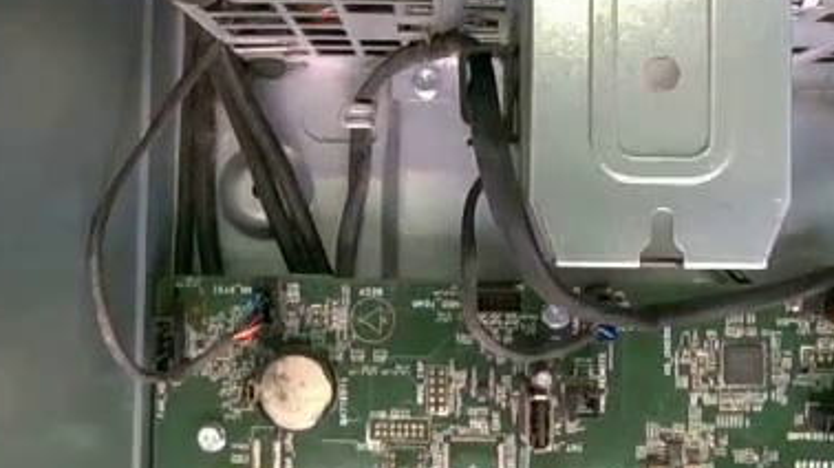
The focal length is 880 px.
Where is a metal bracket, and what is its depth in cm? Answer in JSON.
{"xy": [656, 51], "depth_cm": 16.3}
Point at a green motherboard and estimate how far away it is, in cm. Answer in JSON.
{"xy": [729, 462], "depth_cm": 24.2}
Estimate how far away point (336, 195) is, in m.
0.261
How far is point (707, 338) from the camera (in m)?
0.243
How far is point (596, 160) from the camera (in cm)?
16.2
